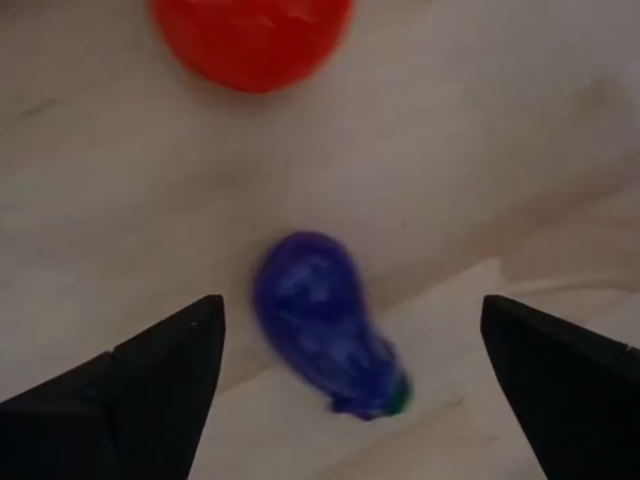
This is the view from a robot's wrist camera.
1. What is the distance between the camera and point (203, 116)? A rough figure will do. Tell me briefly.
The camera is separated from point (203, 116) by 5 inches.
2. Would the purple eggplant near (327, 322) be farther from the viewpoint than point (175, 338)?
Yes.
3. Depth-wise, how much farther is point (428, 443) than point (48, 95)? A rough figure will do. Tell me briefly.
The camera's distance to point (428, 443) is greater than its distance to point (48, 95) by 2 inches.
